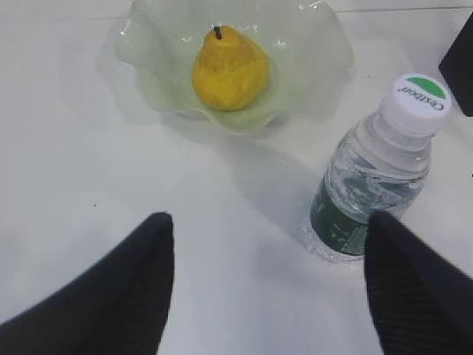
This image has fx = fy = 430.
- fingers to the yellow pear how far
No need to be exact. Tell me briefly.
- 27 cm away.
- fingers to the pale green plate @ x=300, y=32 how far
No need to be exact. Tell me briefly.
- 37 cm away.
